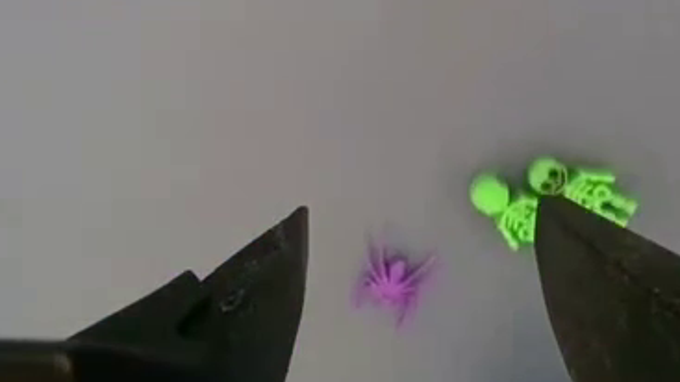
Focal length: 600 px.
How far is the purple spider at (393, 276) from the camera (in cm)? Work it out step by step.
Real size ≈ 2.3 cm
Edge pixels: (383, 308), (402, 250)
Size in the image = sqrt((402 - 383)^2 + (308 - 250)^2) = 61 px
Depth = focal length * real size / size in the image = 600 * 2.3 / 61 = 22.6 cm
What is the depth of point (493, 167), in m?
0.203
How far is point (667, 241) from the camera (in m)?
0.200
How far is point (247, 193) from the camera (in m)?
0.215
